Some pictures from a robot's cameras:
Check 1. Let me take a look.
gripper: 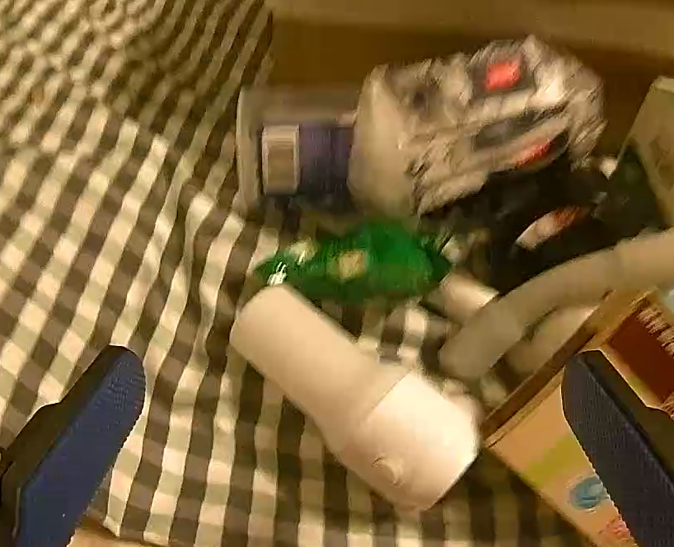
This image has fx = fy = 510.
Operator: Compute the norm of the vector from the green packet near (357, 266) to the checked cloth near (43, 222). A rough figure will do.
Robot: about 5 inches
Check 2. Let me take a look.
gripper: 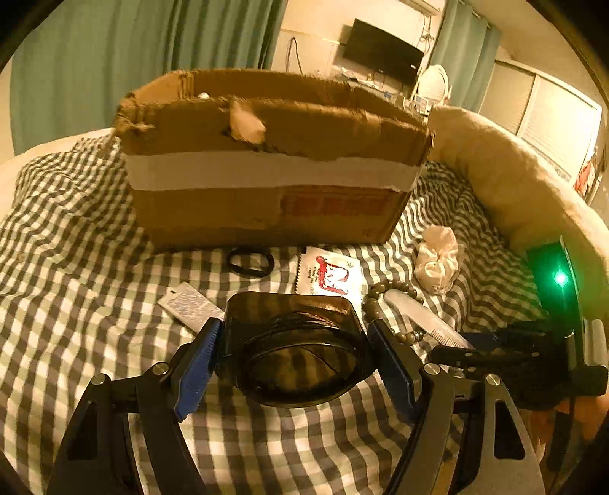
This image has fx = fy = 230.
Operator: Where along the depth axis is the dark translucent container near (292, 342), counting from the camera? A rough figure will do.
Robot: about 3 inches
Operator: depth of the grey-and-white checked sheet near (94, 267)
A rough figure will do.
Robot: about 6 inches
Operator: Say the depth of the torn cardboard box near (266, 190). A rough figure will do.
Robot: about 7 inches
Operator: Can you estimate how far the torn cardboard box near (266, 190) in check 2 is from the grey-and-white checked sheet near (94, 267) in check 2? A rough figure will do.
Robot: about 7 inches
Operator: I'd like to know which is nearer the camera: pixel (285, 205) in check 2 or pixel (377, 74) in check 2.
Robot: pixel (285, 205) in check 2
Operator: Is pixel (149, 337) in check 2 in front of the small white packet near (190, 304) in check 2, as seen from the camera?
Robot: yes
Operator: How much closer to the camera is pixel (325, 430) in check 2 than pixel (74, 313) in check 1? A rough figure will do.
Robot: 2 inches
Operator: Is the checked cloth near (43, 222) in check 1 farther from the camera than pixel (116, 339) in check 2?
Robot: yes
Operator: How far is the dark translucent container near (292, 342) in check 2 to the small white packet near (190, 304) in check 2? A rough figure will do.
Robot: about 5 inches
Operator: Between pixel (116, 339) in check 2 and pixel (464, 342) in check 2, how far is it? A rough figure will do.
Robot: about 12 inches
